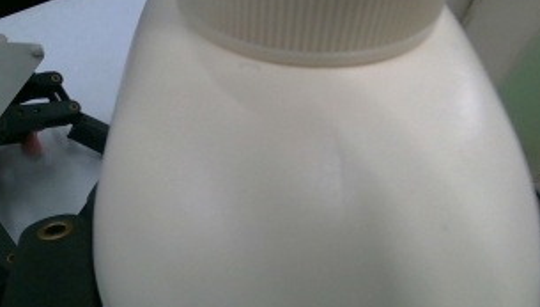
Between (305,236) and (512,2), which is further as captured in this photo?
(512,2)

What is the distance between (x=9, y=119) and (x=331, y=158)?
0.715 ft

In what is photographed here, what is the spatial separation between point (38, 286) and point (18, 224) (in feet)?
0.730

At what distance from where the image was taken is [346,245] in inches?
2.33

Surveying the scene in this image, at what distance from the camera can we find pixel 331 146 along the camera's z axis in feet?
0.206

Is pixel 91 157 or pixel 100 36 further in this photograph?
pixel 100 36

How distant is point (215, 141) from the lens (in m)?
0.063

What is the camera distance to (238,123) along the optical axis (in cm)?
6.4

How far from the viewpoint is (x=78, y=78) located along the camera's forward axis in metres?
0.314

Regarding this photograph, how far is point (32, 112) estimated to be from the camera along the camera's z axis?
21.9cm

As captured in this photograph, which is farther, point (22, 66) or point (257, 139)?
point (22, 66)

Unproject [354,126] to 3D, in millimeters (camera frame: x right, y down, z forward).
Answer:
(14, -4, 64)

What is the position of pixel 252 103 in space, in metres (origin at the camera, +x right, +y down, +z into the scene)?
(-0.003, -0.008, 0.065)

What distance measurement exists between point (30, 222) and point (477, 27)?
10.99 inches

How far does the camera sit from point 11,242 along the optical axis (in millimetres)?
192

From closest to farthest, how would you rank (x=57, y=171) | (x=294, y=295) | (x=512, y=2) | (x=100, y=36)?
1. (x=294, y=295)
2. (x=512, y=2)
3. (x=57, y=171)
4. (x=100, y=36)

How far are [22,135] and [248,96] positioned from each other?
0.224 m

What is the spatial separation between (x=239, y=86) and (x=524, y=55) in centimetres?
14.3

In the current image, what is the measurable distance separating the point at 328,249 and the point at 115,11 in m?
0.377

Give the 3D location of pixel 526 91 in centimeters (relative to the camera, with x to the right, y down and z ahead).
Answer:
(10.6, -2.6, 16.8)

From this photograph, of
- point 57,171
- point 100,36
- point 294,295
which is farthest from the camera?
point 100,36

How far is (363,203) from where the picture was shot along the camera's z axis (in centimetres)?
6.1

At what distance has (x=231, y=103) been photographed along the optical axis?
6.5cm
